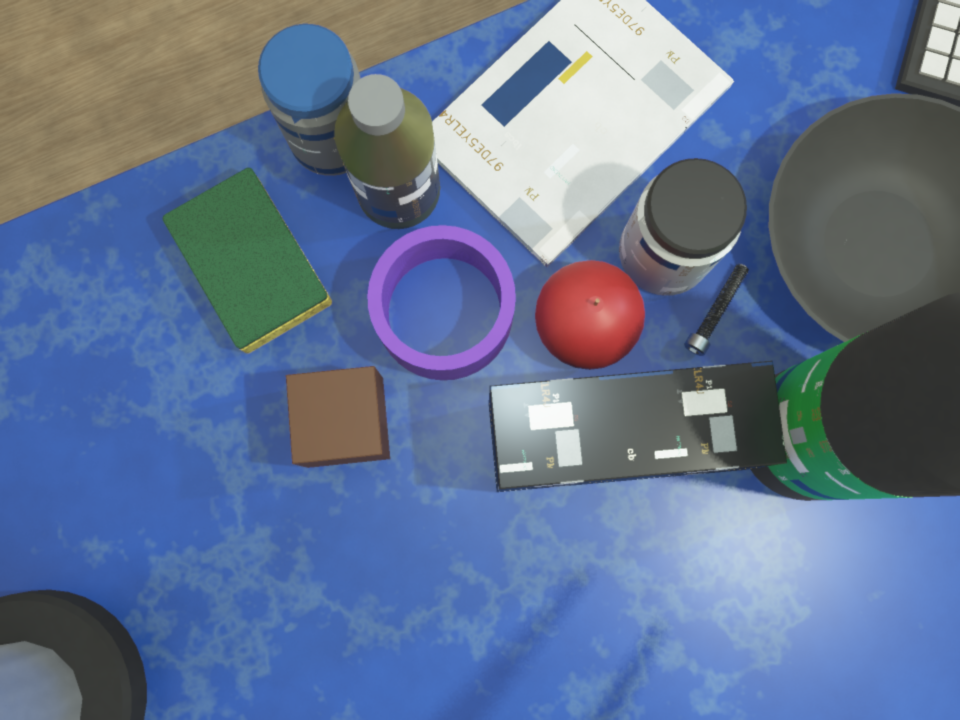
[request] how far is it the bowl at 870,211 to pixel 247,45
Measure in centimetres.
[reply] 124.4
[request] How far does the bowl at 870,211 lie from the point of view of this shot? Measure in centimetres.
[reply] 65.4
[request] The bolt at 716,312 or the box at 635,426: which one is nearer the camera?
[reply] box
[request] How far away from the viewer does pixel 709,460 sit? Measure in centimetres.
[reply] 53.7
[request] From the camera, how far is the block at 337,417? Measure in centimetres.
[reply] 58.1
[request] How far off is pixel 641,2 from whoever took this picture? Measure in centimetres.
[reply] 67.2
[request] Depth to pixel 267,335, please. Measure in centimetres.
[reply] 62.7
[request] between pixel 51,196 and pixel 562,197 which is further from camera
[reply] pixel 51,196
